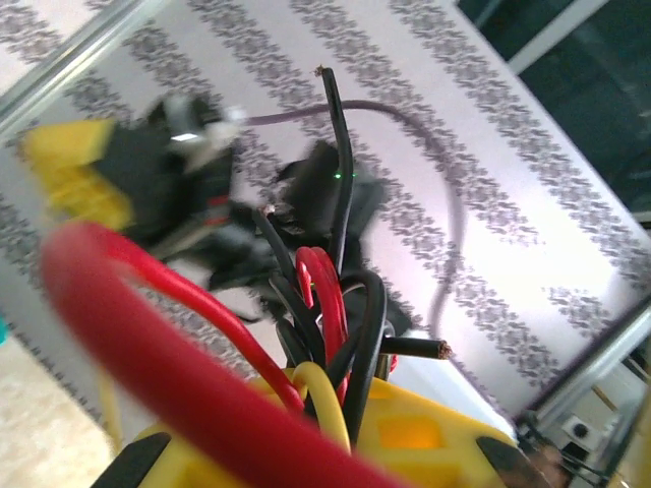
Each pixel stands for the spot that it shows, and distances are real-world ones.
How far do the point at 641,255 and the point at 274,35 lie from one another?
2.611 ft

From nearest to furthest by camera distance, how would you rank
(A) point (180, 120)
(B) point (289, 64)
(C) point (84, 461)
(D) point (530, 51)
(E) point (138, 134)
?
(E) point (138, 134) → (A) point (180, 120) → (C) point (84, 461) → (B) point (289, 64) → (D) point (530, 51)

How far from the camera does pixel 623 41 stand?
190.1cm

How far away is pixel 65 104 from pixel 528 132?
83.0cm

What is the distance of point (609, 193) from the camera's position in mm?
740

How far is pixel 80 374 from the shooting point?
69.5cm

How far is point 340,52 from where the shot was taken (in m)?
0.71

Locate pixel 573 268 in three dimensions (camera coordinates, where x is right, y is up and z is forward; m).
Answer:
(0.476, -0.040, 0.742)

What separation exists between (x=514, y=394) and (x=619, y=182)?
93.92 inches

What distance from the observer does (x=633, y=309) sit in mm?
750

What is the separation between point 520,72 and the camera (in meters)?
2.16

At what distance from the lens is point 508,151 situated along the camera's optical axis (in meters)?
0.73

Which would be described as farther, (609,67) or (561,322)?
(609,67)

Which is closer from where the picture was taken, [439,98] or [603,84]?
[439,98]

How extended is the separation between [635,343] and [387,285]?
0.47 metres

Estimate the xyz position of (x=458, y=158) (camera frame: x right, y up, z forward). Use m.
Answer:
(0.254, 0.162, 0.726)

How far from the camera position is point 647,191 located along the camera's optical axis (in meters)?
2.34

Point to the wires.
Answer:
(328,305)
